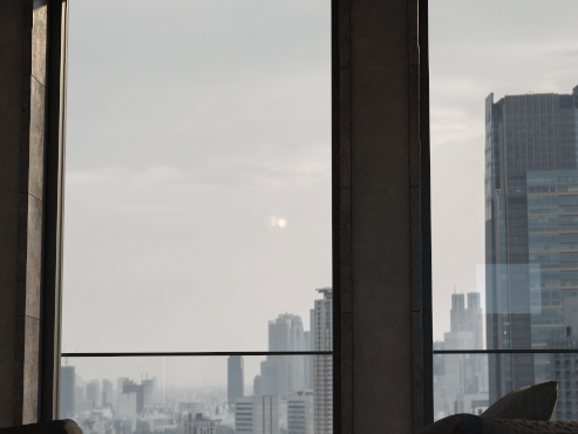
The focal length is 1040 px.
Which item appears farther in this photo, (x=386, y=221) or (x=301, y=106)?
(x=301, y=106)

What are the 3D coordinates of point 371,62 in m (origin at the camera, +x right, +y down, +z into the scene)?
(0.40, -0.75, 5.14)

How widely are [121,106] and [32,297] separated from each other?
43.7 inches

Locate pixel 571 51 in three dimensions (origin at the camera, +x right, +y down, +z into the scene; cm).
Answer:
(144, -84, 533)

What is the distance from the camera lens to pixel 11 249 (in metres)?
5.15

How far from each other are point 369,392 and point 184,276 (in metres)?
1.15

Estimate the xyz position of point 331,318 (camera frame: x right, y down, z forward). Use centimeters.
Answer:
(21, 51, 519)

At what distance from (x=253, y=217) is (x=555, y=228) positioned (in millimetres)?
1523

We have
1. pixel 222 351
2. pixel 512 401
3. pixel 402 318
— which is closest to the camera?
pixel 512 401

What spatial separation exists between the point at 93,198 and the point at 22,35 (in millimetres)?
872

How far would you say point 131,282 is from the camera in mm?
5327

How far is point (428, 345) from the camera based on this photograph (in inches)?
200

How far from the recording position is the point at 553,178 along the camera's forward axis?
5.21m

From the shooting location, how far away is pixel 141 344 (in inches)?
207

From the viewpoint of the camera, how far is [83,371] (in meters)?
5.27

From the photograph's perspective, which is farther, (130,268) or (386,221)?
(130,268)

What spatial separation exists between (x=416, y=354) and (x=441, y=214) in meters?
0.80

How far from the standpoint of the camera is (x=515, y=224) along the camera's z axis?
17.0 ft

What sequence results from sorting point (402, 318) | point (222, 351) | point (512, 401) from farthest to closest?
point (222, 351) > point (402, 318) > point (512, 401)

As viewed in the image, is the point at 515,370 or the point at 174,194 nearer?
the point at 515,370

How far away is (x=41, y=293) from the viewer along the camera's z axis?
5285mm

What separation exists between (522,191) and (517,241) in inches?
9.9

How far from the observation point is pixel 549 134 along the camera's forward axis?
5.26 m
